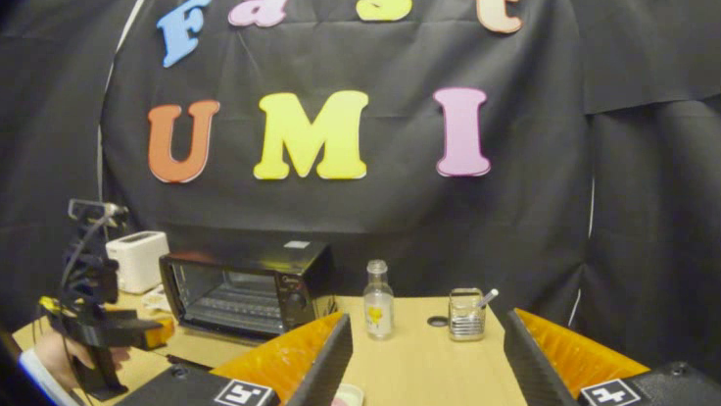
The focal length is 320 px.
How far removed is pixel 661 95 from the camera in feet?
1.618

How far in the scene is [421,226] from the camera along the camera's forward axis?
0.946 m

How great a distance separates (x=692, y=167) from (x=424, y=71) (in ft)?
2.794

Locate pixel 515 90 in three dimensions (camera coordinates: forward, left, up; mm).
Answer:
(883, -497, 424)

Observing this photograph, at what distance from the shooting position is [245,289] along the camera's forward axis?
782 mm

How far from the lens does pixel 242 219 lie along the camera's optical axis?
997 millimetres

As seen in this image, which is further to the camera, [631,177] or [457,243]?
[457,243]

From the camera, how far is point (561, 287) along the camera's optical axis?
0.885 metres

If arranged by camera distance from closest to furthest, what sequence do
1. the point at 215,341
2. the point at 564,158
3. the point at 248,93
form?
the point at 215,341 → the point at 564,158 → the point at 248,93

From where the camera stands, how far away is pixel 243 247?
72.3 cm

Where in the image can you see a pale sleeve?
[45, 378]

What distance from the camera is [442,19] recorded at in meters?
0.914

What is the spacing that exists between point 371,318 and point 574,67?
114.0 cm

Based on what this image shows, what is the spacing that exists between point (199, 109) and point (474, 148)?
38.11 inches

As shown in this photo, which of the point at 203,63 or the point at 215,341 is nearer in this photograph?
the point at 215,341

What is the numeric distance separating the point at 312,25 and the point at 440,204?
0.844 m

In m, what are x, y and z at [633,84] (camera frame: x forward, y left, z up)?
(0.597, -0.770, 0.396)

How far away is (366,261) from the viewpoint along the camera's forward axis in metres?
0.968
